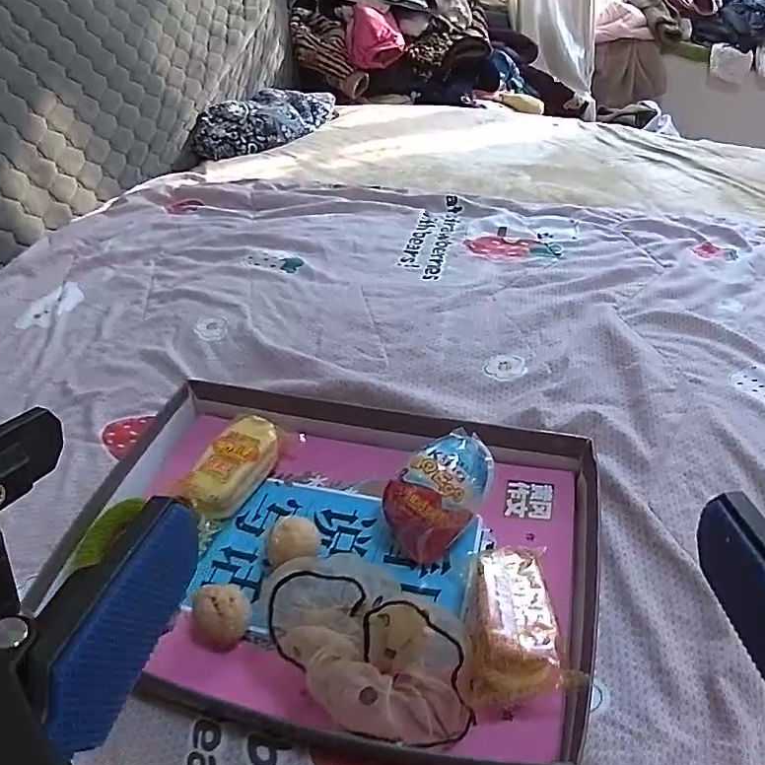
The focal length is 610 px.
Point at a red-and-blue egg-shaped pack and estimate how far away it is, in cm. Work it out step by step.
Position in the image: (436, 491)
Opposite edges: (396, 546), (479, 440)
Apparent span = sqrt((479 - 396)**2 + (546 - 440)**2) = 135 px
True span ~ 8.0 cm
Distance from the camera = focal length * true span / apparent span = 610 * 8.0 / 135 = 36.1 cm
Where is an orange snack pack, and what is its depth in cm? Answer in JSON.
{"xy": [518, 612], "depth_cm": 27.6}
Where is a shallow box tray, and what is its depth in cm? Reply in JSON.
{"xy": [582, 583], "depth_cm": 31.9}
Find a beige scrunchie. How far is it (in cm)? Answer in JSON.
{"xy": [380, 661], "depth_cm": 24.9}
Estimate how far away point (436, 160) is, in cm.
110.6
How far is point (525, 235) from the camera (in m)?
0.77
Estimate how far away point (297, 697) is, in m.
0.26
